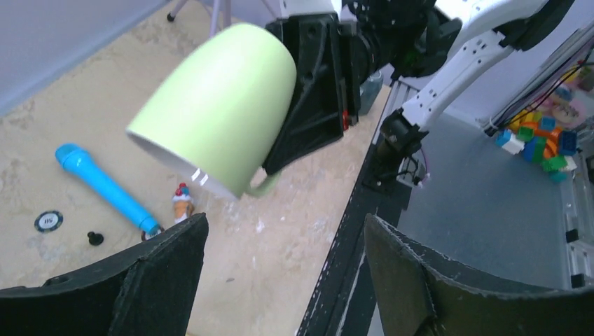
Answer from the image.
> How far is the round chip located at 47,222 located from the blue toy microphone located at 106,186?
approximately 10.7 centimeters
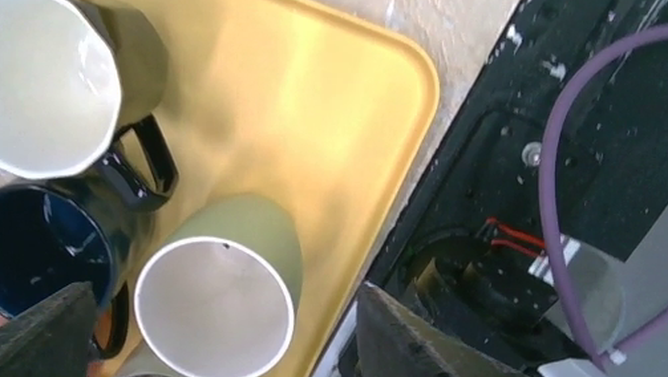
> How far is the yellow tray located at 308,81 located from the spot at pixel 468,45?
approximately 9.1 centimeters
